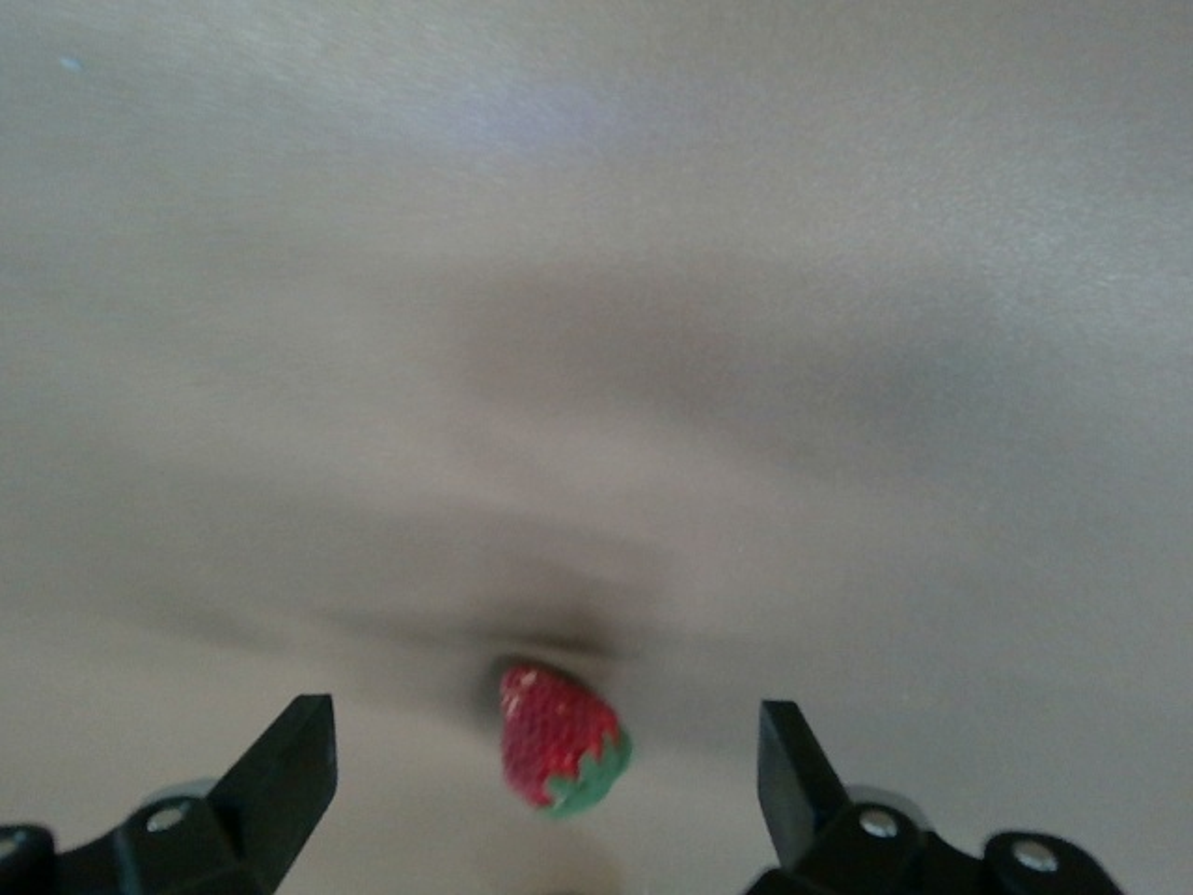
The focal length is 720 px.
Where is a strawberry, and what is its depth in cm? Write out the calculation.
Position in the image: (565, 744)
Edge pixels: (502, 703), (610, 784)
Apparent span = √((610 - 502)² + (784 - 703)²) = 135 px
Physical span ≈ 3.2 cm
Distance from the camera = focal length · physical span / apparent span = 720 · 3.2 / 135 = 17.1 cm
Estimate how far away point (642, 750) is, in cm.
19.8
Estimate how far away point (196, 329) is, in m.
0.159
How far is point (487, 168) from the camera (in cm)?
14.8
